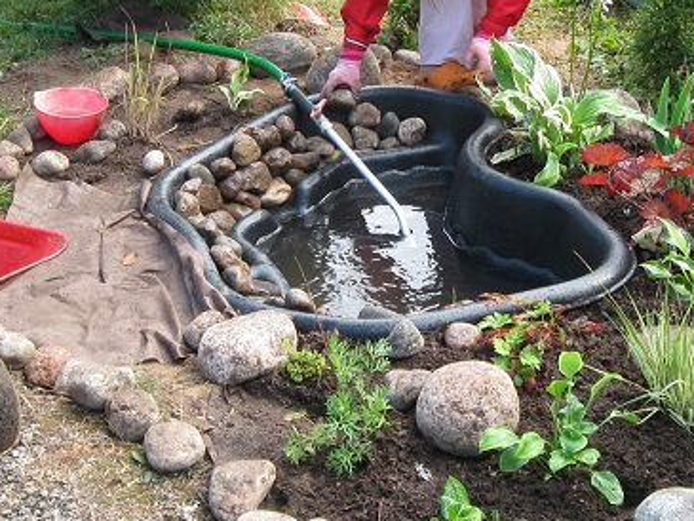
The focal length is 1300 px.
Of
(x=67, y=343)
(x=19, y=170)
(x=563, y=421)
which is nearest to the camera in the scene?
(x=563, y=421)

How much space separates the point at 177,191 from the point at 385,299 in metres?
0.87

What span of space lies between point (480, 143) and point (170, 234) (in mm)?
1095

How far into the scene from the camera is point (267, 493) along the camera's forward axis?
3247 mm

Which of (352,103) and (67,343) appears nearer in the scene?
(67,343)

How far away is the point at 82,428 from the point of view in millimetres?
3517

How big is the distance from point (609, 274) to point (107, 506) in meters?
1.55

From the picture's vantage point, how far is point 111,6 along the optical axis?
5584mm

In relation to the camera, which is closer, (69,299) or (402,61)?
(69,299)

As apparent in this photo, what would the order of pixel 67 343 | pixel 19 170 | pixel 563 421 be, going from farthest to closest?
pixel 19 170 → pixel 67 343 → pixel 563 421

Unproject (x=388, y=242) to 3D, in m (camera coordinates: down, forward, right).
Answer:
(-0.06, 4.57, 0.15)

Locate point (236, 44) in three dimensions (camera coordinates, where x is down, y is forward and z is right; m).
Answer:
(-0.90, 5.45, -0.46)

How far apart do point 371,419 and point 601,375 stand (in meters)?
0.66

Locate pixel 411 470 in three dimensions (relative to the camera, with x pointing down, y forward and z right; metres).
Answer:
(0.52, 3.27, 0.16)

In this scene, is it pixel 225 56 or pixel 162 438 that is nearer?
pixel 162 438

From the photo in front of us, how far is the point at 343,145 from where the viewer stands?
453 centimetres

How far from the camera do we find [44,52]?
5.50 m

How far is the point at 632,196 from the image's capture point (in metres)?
3.95

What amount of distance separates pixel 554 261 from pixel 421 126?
37.9 inches

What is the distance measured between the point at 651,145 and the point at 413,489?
178cm

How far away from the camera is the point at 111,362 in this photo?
12.4 feet

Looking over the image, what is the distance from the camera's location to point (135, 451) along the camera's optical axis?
3426mm

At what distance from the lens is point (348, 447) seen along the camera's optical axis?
331 centimetres
